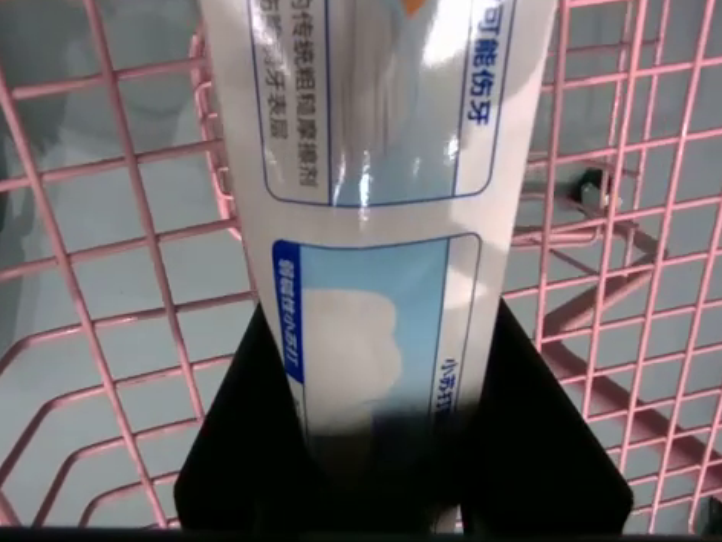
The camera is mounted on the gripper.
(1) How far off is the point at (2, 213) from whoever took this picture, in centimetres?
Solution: 75.5 centimetres
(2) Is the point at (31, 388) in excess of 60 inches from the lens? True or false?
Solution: False
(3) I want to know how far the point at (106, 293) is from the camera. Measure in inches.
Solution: 31.8 inches
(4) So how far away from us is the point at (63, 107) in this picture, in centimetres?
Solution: 68.0 centimetres
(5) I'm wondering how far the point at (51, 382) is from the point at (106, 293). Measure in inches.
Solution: 9.3 inches
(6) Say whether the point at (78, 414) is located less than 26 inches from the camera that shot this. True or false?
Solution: False
